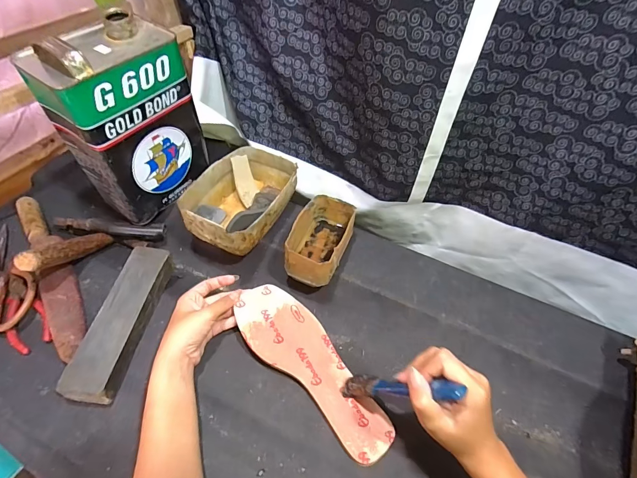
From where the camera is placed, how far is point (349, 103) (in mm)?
617

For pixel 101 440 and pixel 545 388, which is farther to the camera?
pixel 545 388

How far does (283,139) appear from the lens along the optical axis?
0.74 meters

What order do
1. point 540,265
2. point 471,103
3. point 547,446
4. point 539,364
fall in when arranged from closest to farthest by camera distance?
point 547,446 → point 539,364 → point 471,103 → point 540,265

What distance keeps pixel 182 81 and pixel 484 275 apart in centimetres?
69.6

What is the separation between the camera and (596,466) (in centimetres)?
40.0

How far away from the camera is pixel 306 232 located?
0.54 m

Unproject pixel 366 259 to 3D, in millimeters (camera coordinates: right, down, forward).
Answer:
(74, 32, 530)

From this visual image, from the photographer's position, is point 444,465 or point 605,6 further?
point 605,6

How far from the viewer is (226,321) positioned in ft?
1.43

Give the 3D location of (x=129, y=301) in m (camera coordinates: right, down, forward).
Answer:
(-0.238, 0.079, 0.433)

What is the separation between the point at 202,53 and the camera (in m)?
0.64

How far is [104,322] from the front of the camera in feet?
1.35

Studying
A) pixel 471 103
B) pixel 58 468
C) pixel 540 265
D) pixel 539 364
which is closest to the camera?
pixel 58 468

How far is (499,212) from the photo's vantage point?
65.5 centimetres

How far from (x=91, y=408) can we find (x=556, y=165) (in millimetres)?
729

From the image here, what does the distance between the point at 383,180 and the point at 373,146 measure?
0.223 feet

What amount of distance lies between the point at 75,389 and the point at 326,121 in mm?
556

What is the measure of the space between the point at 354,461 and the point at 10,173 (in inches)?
27.40

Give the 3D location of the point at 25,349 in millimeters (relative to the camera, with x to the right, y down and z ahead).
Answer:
(-351, 133, 413)

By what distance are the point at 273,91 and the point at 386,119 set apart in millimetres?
267

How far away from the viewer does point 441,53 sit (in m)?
0.48

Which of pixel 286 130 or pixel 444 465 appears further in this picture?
pixel 286 130
